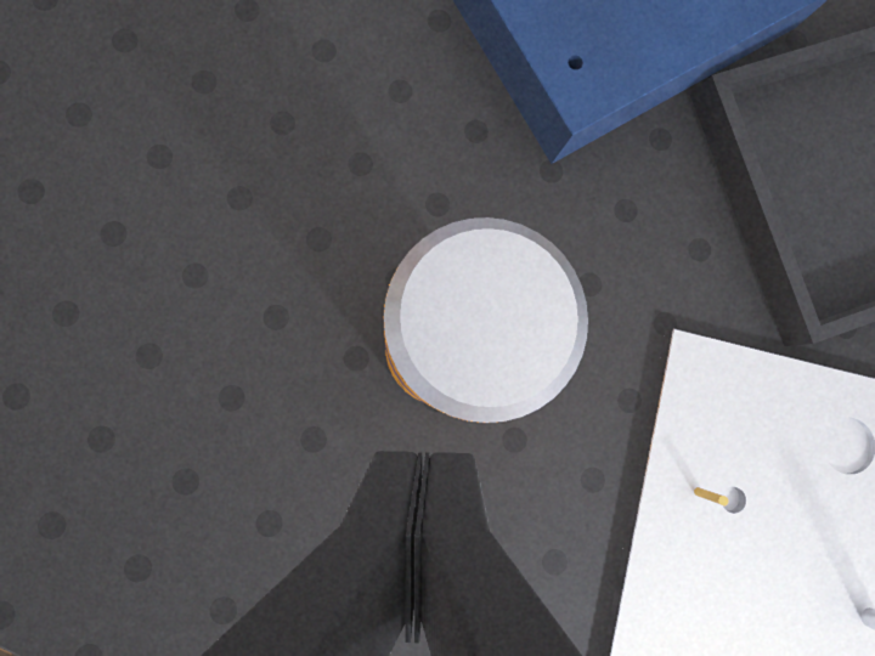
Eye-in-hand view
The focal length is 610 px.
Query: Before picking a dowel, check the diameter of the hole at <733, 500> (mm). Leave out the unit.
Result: 12
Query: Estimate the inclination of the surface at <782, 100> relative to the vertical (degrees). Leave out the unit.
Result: 90
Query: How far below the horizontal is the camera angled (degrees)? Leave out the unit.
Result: 83
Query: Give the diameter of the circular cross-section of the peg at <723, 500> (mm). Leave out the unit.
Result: 4
